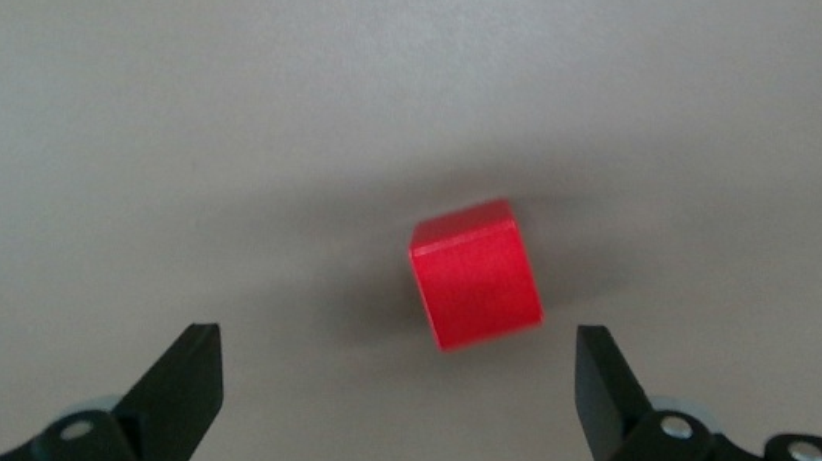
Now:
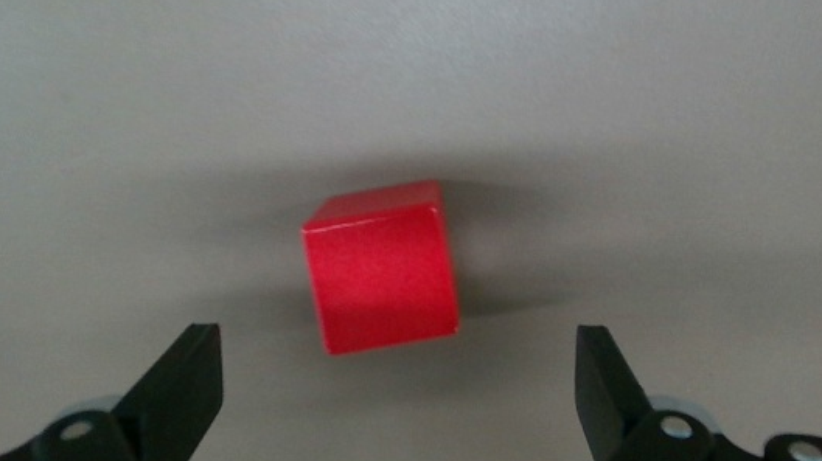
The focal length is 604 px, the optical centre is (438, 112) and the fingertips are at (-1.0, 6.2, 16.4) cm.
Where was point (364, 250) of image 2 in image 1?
[461, 265]
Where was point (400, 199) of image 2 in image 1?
[483, 220]
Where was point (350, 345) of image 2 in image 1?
[457, 342]
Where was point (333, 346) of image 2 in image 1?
[443, 344]
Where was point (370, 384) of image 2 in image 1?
[472, 375]
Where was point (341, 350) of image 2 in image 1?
[450, 346]
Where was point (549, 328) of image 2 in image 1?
[617, 311]
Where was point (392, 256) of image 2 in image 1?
[483, 268]
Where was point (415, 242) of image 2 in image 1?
[501, 255]
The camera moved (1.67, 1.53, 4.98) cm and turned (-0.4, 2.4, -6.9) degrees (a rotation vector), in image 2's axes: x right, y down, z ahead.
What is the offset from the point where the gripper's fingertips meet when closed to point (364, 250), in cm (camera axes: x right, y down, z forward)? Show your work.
In image 1: (461, 265)
Lens distortion: small
Corrected for the turn = (461, 265) rotated by (0.4, -2.4, 6.9) degrees = (417, 261)
Disparity in x = 417 - 364 = 53 px
Pixels from centre = 417 - 438 = -21 px
Depth = (focal length * move right - pixels from centre * move ahead) / disparity = (604 * 1.67 - (-21) * 4.98) / 53 = (1008.68 - (-104.58)) / 53 = 1113.26 / 53 = 21.0 cm
Right of the camera = (x - centre x) * depth / focal length = (364 - 438) * 21.0 / 604 = -2.6 cm
Down from the camera = (y - centre y) * depth / focal length = (250 - 112) * 21.0 / 604 = 4.8 cm
Offset = (right, down, depth) - fingertips = (-2.6, 4.8, 21.0) - (-1.0, 6.2, 16.4) = (-1.6, -1.4, 4.6) cm
Between the fingers? no
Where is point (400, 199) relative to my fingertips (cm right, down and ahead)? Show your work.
In image 1: (483, 220)
Lens distortion: small
Corrected for the turn = (483, 220) rotated by (0.4, -2.4, 6.9) degrees = (445, 219)
Disparity in x = 445 - 400 = 45 px
Pixels from centre = 445 - 438 = 7 px
Depth = (focal length * move right - pixels from centre * move ahead) / disparity = (604 * 1.67 - 7 * 4.98) / 45 = (1008.68 - 34.86) / 45 = 973.82 / 45 = 21.6 cm
Right of the camera = (x - centre x) * depth / focal length = (400 - 438) * 21.6 / 604 = -1.4 cm
Down from the camera = (y - centre y) * depth / focal length = (199 - 112) * 21.6 / 604 = 3.1 cm
Offset = (right, down, depth) - fingertips = (-1.4, 3.1, 21.6) - (-1.0, 6.2, 16.4) = (-0.4, -3.1, 5.2) cm
Between the fingers? no
